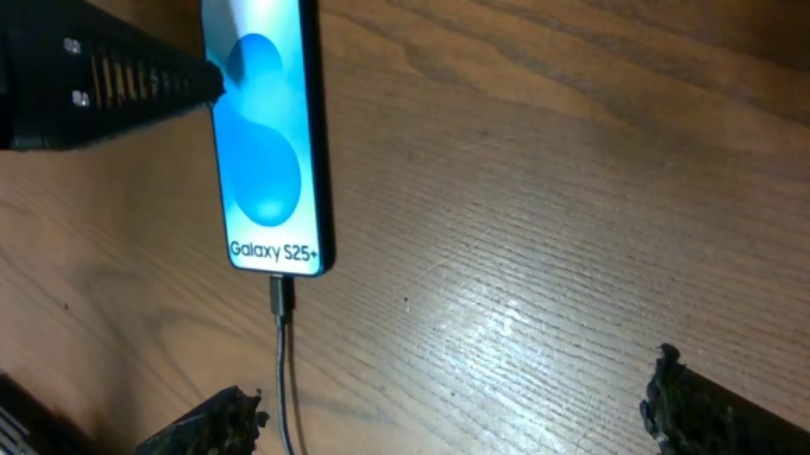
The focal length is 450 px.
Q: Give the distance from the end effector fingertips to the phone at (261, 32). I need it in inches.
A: 8.6 inches
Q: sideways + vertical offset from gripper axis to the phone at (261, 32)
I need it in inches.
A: 3.5 inches to the left, 3.0 inches up
